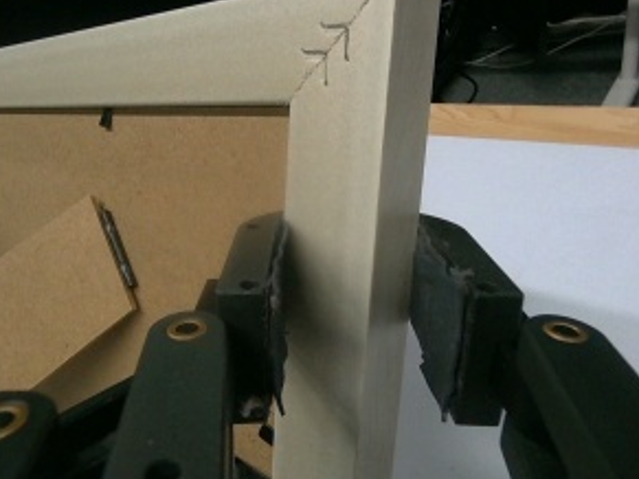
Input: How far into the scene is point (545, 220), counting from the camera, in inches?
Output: 11 in
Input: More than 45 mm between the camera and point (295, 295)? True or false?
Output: true
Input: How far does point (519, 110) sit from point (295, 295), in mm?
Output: 370 mm
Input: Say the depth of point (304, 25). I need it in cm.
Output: 9 cm
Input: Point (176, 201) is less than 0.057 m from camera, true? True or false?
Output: false
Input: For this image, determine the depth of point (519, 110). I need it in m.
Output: 0.40 m
